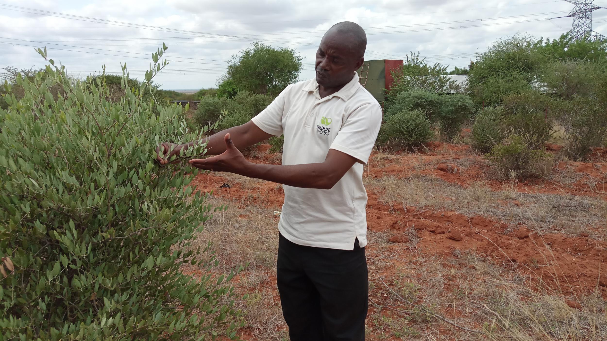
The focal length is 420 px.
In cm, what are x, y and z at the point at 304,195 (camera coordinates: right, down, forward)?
(0, 12, 196)

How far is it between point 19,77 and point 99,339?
113 cm

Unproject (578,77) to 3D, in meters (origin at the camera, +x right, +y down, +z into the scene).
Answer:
(11.49, -3.88, 17.50)

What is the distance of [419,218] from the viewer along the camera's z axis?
219 inches

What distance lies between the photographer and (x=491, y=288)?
3566mm

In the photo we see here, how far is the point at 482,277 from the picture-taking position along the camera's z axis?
381cm

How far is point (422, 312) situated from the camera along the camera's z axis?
3.22m

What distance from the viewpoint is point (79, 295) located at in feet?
5.45

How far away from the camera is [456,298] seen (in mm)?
3502

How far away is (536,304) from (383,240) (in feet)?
6.00

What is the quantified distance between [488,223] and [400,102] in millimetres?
8684

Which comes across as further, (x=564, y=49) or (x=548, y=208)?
(x=564, y=49)

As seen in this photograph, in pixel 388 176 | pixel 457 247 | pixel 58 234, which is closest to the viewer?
pixel 58 234

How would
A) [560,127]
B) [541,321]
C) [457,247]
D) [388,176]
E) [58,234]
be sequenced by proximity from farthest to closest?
[560,127], [388,176], [457,247], [541,321], [58,234]

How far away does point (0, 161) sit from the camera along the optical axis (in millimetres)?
1448

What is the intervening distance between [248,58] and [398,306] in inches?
894

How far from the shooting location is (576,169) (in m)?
8.12

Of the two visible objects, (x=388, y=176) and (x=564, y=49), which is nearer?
(x=388, y=176)

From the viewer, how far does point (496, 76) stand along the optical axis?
63.7ft

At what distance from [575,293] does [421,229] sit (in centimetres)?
184

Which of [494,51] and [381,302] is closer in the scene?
[381,302]

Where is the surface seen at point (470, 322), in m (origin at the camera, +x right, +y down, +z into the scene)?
(1.25, 1.14, 3.14)

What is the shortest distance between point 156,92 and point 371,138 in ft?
4.78
